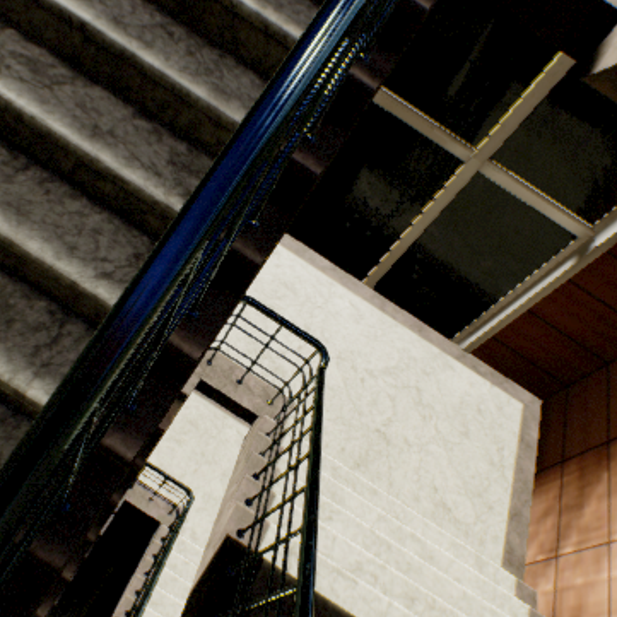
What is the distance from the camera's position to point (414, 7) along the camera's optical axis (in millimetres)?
1881

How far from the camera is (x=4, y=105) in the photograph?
1555 millimetres

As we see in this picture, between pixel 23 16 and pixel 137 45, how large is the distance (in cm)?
41

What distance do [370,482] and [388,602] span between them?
1313 millimetres

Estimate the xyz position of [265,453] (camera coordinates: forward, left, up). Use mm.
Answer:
(4032, 339, -1100)

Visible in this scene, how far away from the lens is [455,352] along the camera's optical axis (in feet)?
20.4

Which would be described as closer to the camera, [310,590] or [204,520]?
[310,590]

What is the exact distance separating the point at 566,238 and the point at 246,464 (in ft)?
11.8

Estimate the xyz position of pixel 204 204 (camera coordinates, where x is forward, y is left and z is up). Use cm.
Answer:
(85, 17, 16)

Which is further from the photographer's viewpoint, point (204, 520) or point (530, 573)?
point (204, 520)

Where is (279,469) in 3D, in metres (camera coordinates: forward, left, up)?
(3.82, 0.22, -1.15)

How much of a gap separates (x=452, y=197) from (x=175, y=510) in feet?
17.3

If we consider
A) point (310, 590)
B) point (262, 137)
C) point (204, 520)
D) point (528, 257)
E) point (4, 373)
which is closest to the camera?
point (262, 137)

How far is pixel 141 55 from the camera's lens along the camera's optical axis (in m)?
1.66

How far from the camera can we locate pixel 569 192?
16.6ft

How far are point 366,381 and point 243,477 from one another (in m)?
2.17

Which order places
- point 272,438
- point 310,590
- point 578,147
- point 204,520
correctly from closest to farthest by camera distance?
1. point 310,590
2. point 272,438
3. point 578,147
4. point 204,520

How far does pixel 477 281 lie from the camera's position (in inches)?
233

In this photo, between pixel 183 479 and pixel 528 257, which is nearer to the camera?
pixel 528 257

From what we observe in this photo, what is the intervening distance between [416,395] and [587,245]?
2.02 metres

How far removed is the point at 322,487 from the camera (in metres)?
4.09

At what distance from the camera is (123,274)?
62.9 inches

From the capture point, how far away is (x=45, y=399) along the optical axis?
1447 millimetres
